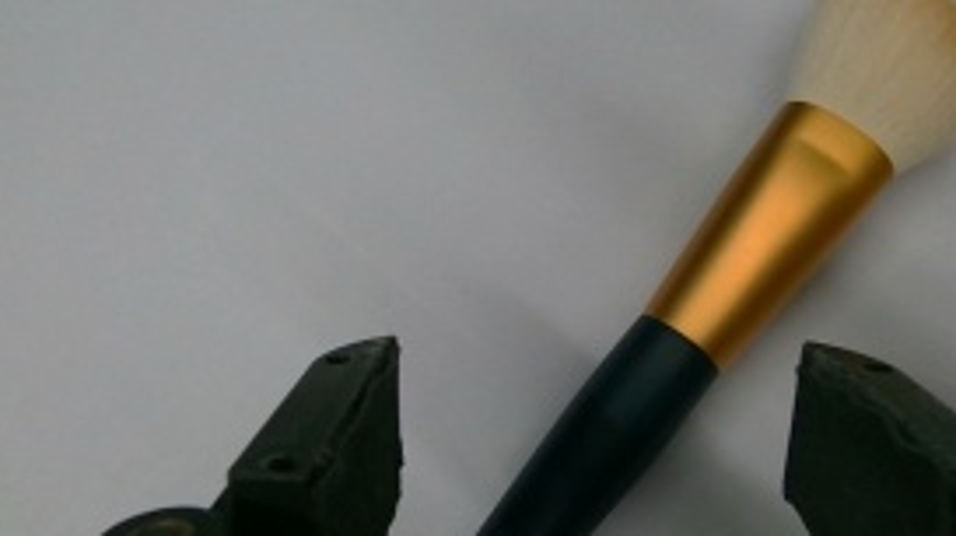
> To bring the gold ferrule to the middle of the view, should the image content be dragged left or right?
left
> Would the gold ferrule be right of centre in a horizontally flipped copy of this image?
no
